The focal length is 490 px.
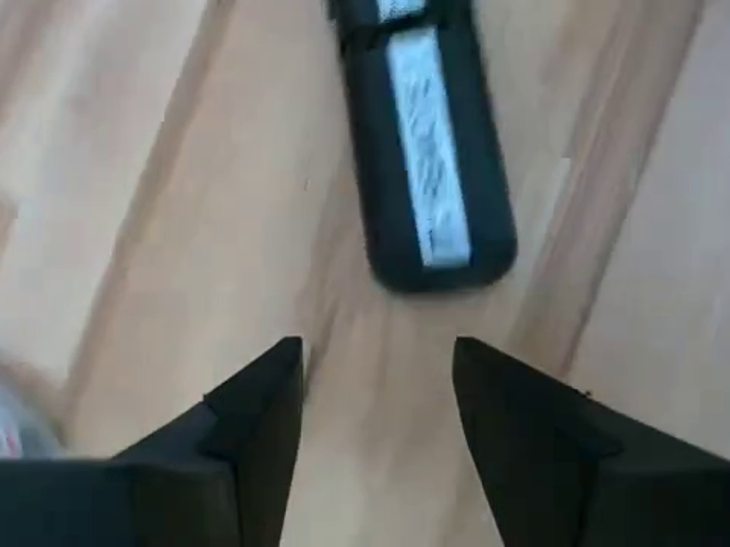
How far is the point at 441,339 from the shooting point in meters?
0.15

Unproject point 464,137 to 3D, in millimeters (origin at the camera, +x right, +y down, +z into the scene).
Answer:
(27, -37, 138)

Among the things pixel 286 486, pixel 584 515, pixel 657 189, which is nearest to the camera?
pixel 584 515

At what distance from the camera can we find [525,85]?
153 mm

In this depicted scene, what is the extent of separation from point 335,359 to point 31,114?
0.15 m

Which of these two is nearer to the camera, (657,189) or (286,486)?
(286,486)

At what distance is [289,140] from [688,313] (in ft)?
0.42

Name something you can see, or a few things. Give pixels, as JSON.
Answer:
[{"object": "remote", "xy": [425, 139]}]

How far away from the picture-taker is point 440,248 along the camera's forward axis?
135 millimetres

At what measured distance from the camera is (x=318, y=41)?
16.3cm

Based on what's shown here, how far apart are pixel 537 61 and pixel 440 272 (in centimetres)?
7.4

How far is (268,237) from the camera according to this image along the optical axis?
0.524ft

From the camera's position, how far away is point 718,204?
142 millimetres

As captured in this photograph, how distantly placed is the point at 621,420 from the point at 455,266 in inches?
2.76

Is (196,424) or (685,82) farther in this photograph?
(685,82)

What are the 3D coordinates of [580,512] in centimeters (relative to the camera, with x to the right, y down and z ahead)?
(2.7, 3.0, 6.3)

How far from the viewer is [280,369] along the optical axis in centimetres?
8.4

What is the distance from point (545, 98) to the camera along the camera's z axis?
152 mm
